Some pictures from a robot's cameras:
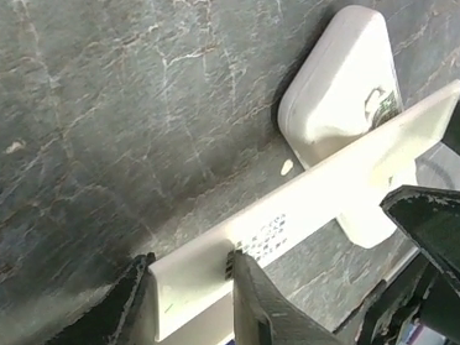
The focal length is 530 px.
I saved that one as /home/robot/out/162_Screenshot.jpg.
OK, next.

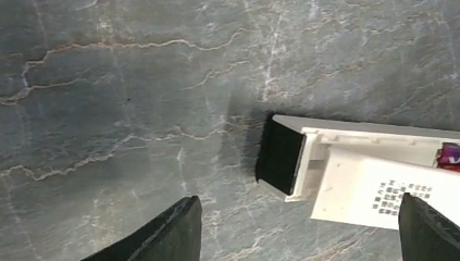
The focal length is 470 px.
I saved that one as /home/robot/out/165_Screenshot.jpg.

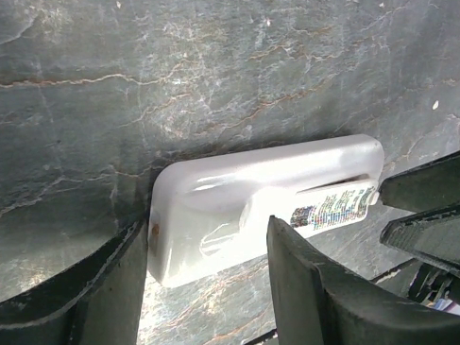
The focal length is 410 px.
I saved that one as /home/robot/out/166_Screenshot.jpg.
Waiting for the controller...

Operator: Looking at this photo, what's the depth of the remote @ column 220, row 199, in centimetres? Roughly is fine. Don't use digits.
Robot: fourteen centimetres
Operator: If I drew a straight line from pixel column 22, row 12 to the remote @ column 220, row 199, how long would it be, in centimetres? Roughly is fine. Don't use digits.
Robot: eight centimetres
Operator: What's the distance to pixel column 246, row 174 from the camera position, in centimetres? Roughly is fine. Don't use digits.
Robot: fifteen centimetres
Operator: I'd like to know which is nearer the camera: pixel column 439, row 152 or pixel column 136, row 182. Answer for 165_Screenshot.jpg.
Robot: pixel column 136, row 182
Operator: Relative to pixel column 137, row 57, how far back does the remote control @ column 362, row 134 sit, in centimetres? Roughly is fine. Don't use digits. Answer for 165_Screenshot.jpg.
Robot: three centimetres
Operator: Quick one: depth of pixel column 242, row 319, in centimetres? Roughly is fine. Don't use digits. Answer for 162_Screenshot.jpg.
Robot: eleven centimetres
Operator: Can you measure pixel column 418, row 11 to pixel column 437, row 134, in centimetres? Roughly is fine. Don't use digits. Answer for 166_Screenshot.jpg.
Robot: twelve centimetres
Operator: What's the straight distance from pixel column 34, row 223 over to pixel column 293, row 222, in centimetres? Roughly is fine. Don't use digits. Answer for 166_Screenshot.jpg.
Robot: ten centimetres
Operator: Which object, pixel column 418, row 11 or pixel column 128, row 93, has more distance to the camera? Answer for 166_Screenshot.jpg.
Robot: pixel column 418, row 11
